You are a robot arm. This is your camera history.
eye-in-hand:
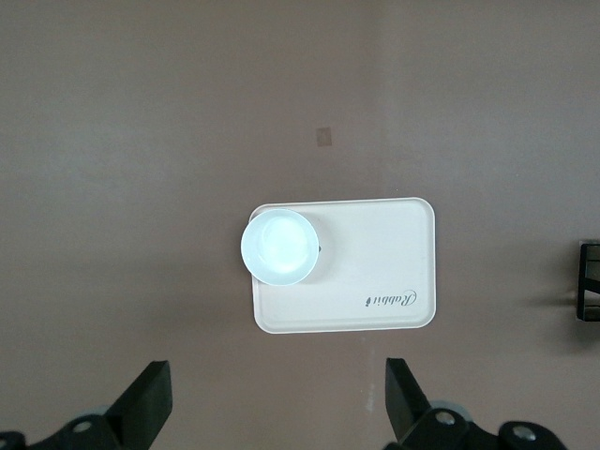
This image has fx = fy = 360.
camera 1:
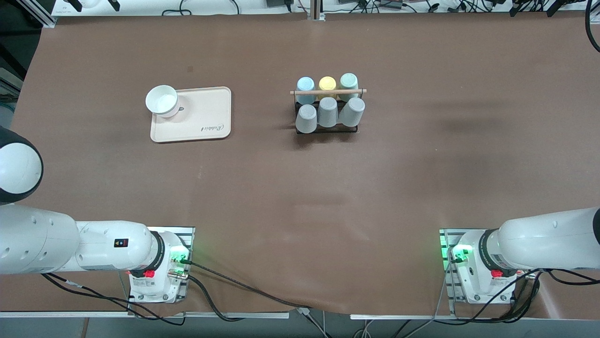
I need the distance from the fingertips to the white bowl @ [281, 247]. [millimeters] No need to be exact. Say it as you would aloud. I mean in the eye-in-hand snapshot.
Four hundred twenty-nine millimetres.

